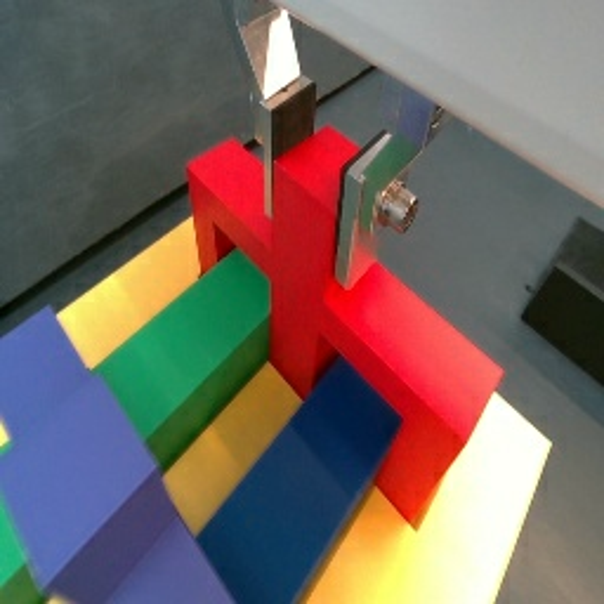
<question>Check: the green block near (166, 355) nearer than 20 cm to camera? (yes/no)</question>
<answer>yes</answer>
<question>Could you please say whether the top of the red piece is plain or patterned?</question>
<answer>The top of the red piece is plain, with no pattern.</answer>
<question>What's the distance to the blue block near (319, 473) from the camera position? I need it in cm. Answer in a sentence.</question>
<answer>The camera sees the blue block near (319, 473) at a depth of 14.6 cm.</answer>
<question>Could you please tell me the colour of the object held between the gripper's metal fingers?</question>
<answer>The object between the gripper's fingers is red.</answer>
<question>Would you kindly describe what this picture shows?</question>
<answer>A metal gripper holds the raised middle of a red piece among blue, green and yellow blocks, with a grey surface around them.</answer>
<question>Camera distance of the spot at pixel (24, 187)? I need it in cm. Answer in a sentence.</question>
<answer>The spot at pixel (24, 187) has a depth from the camera of 26.9 cm.</answer>
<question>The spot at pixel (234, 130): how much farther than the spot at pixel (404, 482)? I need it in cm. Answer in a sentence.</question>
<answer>From the viewpoint, the spot at pixel (234, 130) is farther than the spot at pixel (404, 482) by approximately 21.4 cm.</answer>
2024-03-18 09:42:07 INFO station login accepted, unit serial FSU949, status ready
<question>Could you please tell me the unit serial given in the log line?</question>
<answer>The unit serial is FSU949.</answer>
